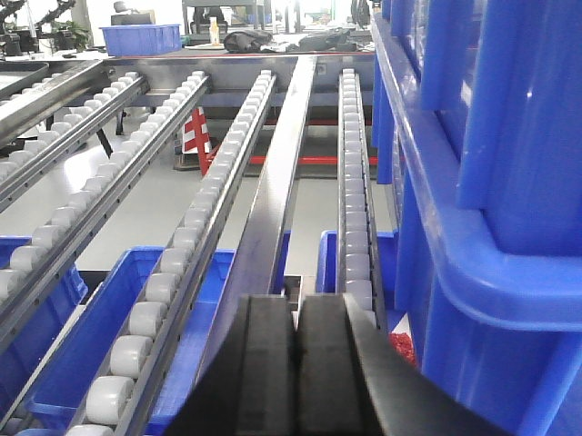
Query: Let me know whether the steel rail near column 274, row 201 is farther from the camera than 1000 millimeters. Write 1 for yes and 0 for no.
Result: 0
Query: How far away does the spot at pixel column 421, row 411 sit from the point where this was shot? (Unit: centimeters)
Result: That's 6.9 centimeters.
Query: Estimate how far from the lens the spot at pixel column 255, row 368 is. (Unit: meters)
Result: Looks like 0.085 meters.
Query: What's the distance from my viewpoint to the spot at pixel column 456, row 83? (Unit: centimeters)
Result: Somewhere near 21.9 centimeters.
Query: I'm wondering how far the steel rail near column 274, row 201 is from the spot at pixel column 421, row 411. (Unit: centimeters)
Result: roughly 42.7 centimeters
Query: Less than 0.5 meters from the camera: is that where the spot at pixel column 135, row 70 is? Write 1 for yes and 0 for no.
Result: 0
